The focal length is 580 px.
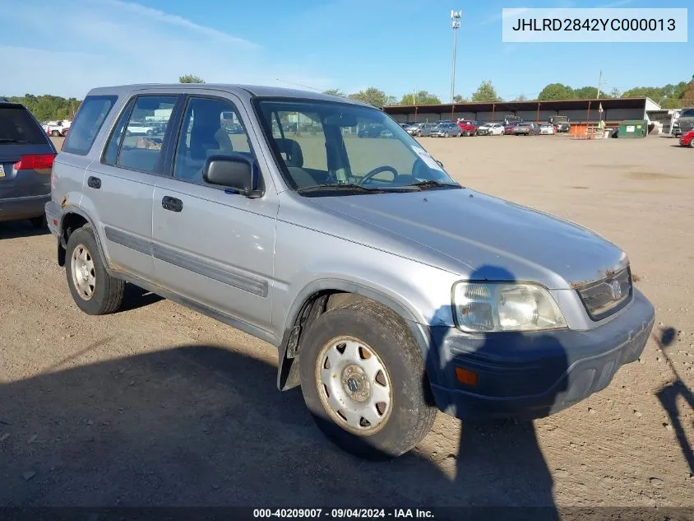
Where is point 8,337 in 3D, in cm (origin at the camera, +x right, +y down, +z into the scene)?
(-268, 61, 463)

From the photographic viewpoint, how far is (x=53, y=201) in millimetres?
5397

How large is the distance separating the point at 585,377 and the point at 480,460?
0.78 metres

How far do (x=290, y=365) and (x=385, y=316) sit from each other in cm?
78

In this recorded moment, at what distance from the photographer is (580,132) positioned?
163ft

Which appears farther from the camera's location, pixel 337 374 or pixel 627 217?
pixel 627 217

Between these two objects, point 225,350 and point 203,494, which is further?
point 225,350

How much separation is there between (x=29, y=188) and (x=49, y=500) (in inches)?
238

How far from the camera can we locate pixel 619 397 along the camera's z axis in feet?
12.8

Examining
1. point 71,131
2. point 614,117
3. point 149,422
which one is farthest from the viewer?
point 614,117

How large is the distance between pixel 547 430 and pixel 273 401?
1.68m

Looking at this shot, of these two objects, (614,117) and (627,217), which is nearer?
(627,217)

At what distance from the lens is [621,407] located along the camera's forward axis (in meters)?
3.77

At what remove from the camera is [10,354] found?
4.33 m

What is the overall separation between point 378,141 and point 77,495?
3076 millimetres

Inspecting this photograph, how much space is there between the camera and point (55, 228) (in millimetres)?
5385

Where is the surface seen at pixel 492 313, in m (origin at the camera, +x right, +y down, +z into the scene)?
(0.67, 0.24, 2.70)

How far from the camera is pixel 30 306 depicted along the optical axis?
5381mm

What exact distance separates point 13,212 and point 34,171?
60cm

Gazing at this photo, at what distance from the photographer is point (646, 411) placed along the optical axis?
3711 mm

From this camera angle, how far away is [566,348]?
2.68 m

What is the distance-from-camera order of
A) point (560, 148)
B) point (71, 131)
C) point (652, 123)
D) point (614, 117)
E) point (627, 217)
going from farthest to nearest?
point (614, 117), point (652, 123), point (560, 148), point (627, 217), point (71, 131)

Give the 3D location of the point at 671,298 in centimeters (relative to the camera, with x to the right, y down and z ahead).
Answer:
(321, 37, 578)
